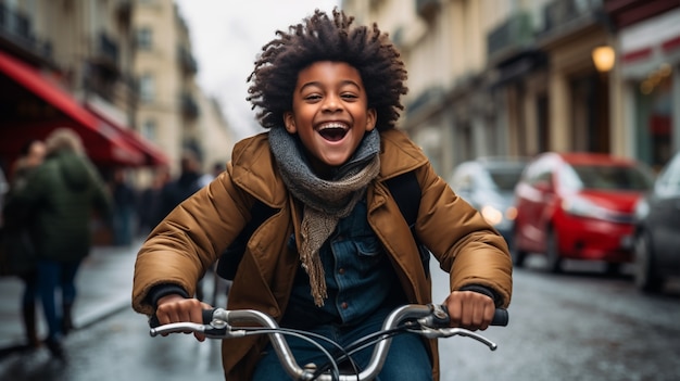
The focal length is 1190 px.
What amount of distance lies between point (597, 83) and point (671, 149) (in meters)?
5.47

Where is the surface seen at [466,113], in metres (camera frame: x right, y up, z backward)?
(4.60, 2.81, -43.25)

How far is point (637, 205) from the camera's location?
15141mm

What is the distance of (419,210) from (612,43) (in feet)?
78.4

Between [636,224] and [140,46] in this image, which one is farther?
[140,46]

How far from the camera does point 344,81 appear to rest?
347 cm

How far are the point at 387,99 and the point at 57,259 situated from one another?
6.31 meters

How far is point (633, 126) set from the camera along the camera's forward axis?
2520cm

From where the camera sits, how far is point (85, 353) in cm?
934

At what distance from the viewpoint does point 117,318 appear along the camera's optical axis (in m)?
12.0

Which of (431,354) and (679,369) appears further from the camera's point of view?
(679,369)

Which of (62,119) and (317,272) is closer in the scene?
(317,272)

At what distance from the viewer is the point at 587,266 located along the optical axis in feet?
61.2

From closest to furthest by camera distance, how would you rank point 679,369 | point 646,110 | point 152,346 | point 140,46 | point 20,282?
point 679,369 → point 152,346 → point 20,282 → point 646,110 → point 140,46

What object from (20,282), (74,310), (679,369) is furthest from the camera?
(20,282)

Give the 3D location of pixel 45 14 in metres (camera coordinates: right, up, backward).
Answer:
(-7.28, 4.34, -29.33)

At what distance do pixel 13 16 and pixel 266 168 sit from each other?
908 inches

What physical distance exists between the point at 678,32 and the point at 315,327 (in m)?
20.2

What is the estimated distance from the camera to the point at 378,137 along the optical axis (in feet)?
11.4

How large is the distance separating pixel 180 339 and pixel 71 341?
930 mm

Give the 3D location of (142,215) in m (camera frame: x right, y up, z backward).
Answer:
(-6.29, -0.80, -37.94)

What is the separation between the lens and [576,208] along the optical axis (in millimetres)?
15836

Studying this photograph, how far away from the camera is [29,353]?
9.35 meters
